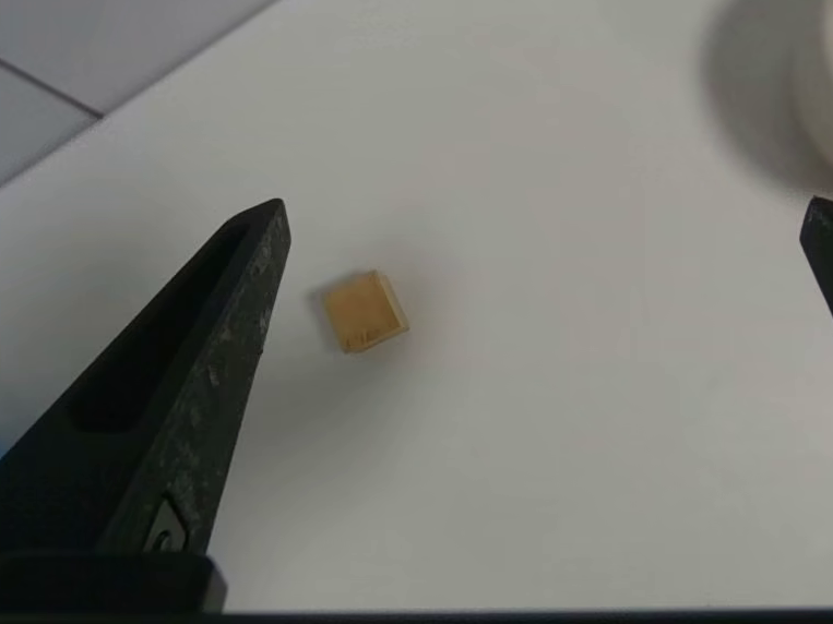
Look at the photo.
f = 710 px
Does the tan cube fit in 4 centimeters of space side to side?
yes
